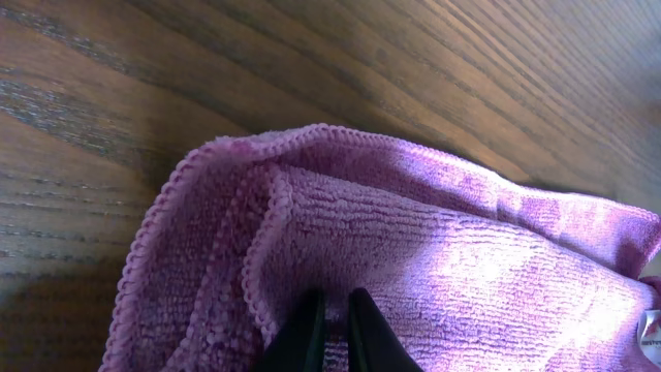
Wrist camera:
Operator: Length of the straight line joining point (104,228) and point (596,250), in cm? Roughly is fine.
Robot: 24 centimetres
Operator: Work out how far point (310,131) is from the camera's viewpoint. In cm, please. Roughly is fine.
Robot: 9 centimetres
Operator: Quick one: point (308,80) or point (36,288), which is farther out from the camera?
Robot: Point (308,80)
Operator: Find how much deeper point (595,39) is than point (104,228) in this image. In cm, please. Roughly is fine.
Robot: 14 centimetres
Operator: From the viewpoint of this shot, is point (20,32) under 14 centimetres away? Return a boolean.
Robot: True
Operator: What depth does the camera see point (596,250) at, in cm? Roughly is fine.
Robot: 20 centimetres
